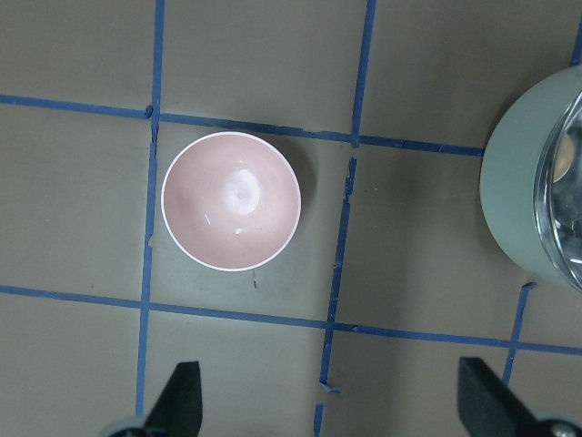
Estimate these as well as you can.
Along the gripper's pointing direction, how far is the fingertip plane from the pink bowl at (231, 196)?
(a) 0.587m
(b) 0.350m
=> (b) 0.350m
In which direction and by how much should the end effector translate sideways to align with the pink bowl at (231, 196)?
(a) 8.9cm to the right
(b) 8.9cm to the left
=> (b) 8.9cm to the left
